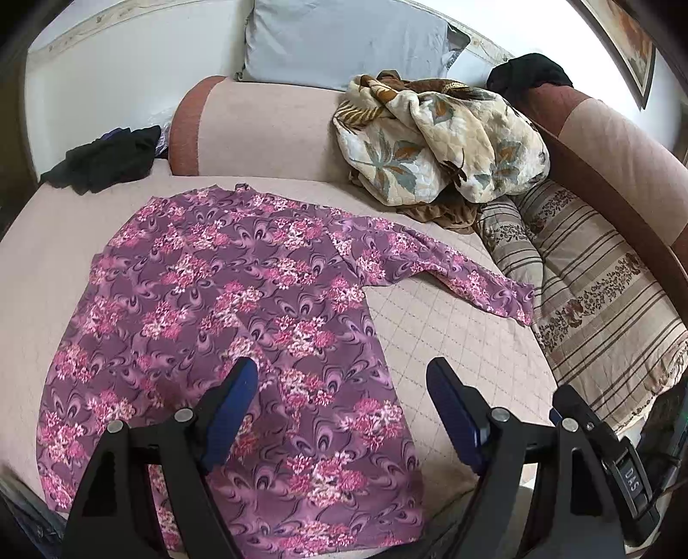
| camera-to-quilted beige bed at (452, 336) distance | 15 inches. |
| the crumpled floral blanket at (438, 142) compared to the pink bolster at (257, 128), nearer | The crumpled floral blanket. |
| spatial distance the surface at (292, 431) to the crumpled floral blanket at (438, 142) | 21 inches. |
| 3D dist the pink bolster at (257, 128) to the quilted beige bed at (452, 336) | 23 inches. |
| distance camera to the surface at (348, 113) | 20 inches. |
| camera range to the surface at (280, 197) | 19 inches. |
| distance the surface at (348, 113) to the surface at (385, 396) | 23 inches. |
